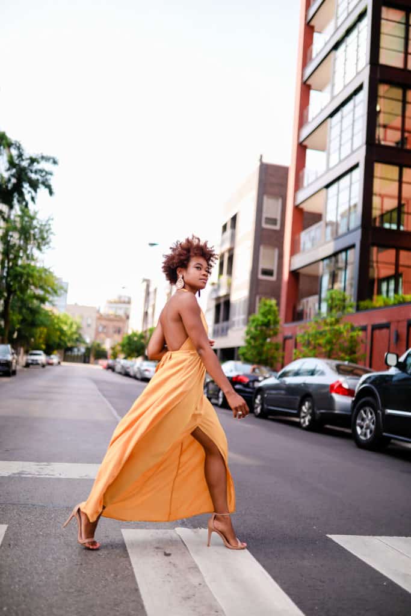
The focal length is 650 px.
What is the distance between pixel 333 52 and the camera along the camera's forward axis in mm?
30141

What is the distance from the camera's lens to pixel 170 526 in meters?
4.33

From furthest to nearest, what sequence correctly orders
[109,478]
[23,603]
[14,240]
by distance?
[14,240] > [109,478] > [23,603]

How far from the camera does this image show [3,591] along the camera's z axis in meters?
2.92

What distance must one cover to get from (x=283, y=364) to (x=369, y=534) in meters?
26.6

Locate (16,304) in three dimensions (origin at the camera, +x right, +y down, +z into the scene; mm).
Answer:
(-14222, -294, 49094)

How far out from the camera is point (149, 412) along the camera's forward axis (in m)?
3.53

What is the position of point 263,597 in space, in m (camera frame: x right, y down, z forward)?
(0.27, 1.34, 3.03)

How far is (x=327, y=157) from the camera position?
29078mm

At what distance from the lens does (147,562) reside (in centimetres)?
344

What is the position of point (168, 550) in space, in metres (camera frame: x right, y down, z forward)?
(-0.21, 1.37, 3.68)

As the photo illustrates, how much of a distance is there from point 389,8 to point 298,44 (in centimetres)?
897

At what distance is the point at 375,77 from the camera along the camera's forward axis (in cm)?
2555

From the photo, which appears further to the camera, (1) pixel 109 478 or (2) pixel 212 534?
(2) pixel 212 534

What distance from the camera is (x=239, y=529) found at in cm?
439

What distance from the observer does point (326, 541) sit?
4.25m

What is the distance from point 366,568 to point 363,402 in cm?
709

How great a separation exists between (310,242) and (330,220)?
248 centimetres

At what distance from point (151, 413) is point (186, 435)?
28 centimetres

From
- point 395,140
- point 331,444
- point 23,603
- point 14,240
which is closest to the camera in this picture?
point 23,603

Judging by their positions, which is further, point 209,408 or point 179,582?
point 209,408

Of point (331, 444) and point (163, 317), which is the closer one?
point (163, 317)

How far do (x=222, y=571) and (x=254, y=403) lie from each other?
13.9m
